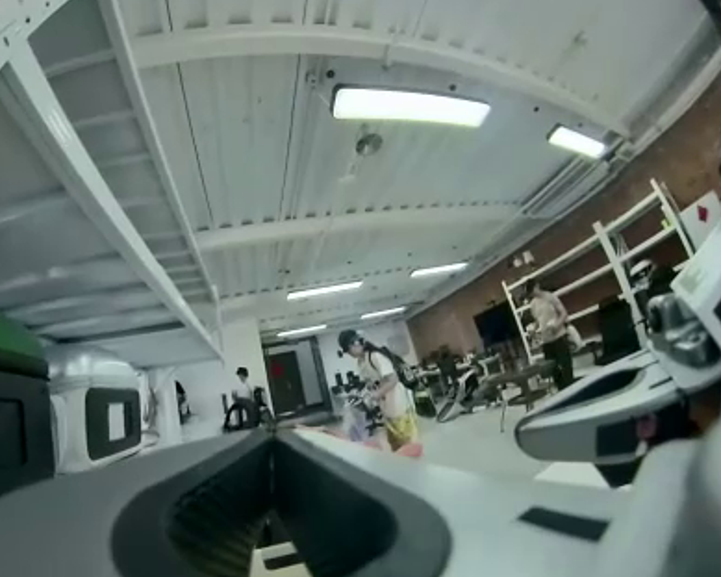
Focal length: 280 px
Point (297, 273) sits 4.3m from the camera.
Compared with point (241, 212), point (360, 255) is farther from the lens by 1.8m.
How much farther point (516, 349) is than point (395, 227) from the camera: 1.8m.
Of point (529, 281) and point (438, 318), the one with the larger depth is point (438, 318).
